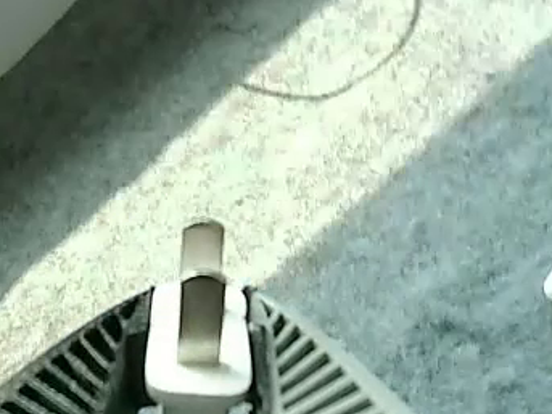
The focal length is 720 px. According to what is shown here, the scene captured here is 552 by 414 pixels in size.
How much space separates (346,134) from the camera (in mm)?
344

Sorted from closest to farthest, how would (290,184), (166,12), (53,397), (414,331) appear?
(53,397) < (414,331) < (290,184) < (166,12)

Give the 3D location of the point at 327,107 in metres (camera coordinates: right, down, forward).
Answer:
(0.025, -0.048, 0.355)

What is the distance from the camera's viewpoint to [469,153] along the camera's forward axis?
1.037 feet

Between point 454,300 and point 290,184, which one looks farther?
point 290,184

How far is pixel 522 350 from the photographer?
27.2 centimetres

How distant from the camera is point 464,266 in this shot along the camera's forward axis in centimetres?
29.4

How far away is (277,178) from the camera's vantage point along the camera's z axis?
13.66 inches

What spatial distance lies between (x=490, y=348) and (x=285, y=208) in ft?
0.35

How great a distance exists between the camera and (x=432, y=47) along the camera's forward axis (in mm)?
348

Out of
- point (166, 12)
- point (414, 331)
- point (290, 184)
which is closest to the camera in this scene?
point (414, 331)

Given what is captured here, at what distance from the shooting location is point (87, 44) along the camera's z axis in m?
0.44

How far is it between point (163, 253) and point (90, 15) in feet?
0.62

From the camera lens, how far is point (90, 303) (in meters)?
0.35

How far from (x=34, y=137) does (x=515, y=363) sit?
0.959 ft

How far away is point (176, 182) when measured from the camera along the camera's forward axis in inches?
14.51

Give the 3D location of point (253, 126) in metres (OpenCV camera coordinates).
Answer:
(-0.011, -0.041, 0.366)

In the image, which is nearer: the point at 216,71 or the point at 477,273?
the point at 477,273

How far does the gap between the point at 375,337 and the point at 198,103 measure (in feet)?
0.54

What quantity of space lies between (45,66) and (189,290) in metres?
0.38

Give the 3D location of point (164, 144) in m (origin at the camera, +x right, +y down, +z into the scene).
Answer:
(-0.059, -0.034, 0.383)

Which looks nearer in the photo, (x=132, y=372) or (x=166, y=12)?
(x=132, y=372)

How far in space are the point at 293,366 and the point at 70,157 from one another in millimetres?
329
